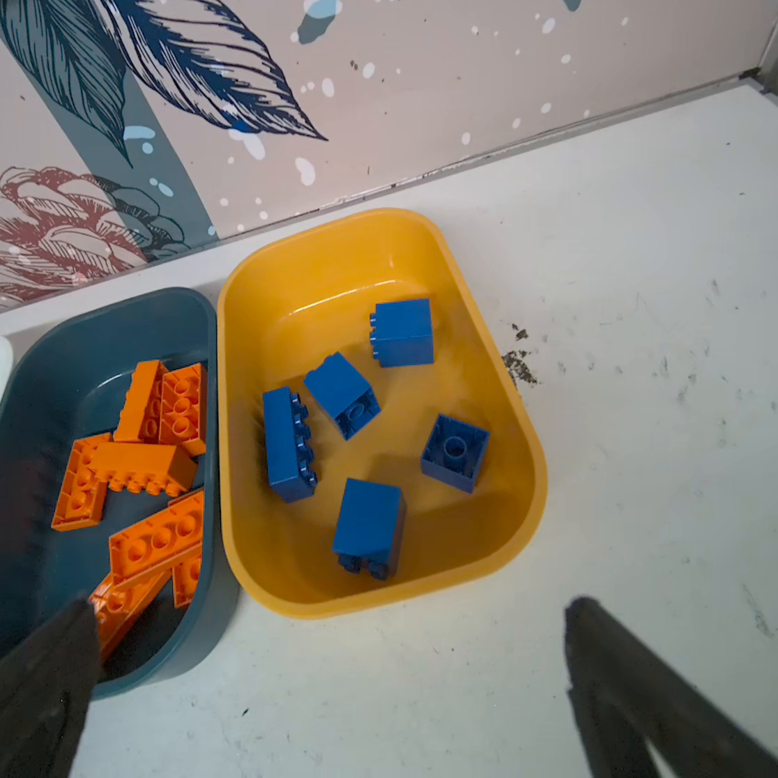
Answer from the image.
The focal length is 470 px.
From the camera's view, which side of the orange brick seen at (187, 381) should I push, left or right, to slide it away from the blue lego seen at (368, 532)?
Right.

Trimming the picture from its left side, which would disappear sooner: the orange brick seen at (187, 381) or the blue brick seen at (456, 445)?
The orange brick.

